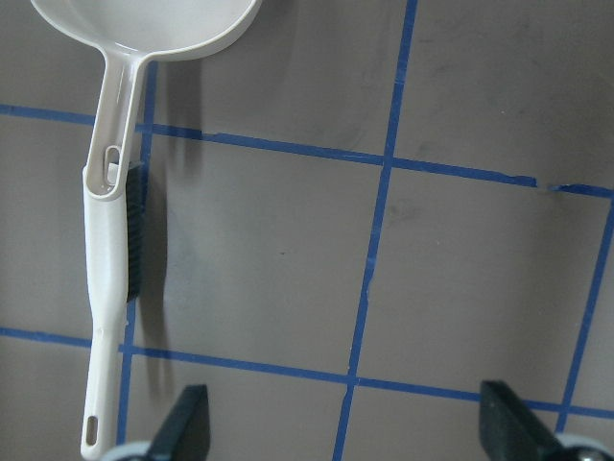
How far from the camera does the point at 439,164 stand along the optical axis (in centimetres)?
44.8

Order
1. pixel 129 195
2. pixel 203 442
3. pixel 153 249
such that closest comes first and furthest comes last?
pixel 203 442 < pixel 129 195 < pixel 153 249

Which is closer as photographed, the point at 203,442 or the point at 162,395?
the point at 203,442

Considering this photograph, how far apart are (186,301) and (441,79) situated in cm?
34.6

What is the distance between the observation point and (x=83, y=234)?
18.28 inches

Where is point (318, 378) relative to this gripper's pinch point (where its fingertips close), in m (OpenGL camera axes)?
(-0.004, -0.105, -0.325)

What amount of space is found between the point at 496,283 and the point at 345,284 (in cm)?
15.8

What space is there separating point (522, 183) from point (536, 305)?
131mm

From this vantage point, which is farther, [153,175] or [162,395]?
[162,395]

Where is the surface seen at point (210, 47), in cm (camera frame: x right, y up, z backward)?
(-9.3, 16.3, -40.1)

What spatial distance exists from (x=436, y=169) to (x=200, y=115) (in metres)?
0.245

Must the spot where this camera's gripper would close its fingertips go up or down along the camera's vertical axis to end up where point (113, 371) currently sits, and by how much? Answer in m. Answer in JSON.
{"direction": "down", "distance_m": 0.077}

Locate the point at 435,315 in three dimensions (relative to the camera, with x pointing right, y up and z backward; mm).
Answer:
(130, -94, -472)

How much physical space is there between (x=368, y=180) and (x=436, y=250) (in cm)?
10.2

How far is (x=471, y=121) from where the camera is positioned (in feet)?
1.449

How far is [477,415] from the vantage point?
488mm

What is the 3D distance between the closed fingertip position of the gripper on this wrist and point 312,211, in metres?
0.307

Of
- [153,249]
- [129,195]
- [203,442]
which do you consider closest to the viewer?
[203,442]

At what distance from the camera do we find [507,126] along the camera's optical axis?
1.450ft

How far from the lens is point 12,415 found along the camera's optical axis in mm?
495

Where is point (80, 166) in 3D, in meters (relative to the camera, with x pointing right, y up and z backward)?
(-0.239, 0.062, -0.454)

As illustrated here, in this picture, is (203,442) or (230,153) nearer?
(203,442)

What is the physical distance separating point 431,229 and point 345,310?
0.407 feet

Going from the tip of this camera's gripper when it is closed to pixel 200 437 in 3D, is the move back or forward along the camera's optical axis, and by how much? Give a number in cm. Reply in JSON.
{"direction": "back", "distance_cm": 2.5}

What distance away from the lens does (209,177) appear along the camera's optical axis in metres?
0.453

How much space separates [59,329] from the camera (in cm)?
48.0

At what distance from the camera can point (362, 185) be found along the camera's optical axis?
45.2cm
